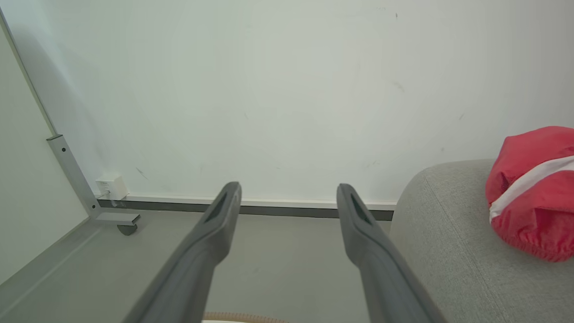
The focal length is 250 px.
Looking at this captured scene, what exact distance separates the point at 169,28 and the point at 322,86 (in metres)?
0.45

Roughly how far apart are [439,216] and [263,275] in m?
0.49

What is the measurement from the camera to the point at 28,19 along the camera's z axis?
754 millimetres

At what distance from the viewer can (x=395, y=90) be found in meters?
0.63

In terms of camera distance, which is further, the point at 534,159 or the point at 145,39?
the point at 145,39

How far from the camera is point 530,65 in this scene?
536 millimetres

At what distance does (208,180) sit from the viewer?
0.88 m

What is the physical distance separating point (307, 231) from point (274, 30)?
59.5 cm

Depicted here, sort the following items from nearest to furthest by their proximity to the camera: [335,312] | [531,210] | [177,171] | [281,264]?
1. [531,210]
2. [335,312]
3. [281,264]
4. [177,171]

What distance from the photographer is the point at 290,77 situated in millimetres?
669

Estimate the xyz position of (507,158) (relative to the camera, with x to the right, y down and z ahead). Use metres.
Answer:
(0.251, -0.004, 0.266)

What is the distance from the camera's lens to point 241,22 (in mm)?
636

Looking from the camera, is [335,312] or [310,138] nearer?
[335,312]

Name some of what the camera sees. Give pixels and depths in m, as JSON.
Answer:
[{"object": "clothing", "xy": [552, 190], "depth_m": 0.195}, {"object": "seat", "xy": [452, 254], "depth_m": 0.290}]

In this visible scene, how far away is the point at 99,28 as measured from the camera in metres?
0.72

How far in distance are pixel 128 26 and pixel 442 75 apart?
0.85m

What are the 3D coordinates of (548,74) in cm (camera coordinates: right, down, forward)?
(60.9, -20.5, 53.4)

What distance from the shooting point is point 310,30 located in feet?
2.00
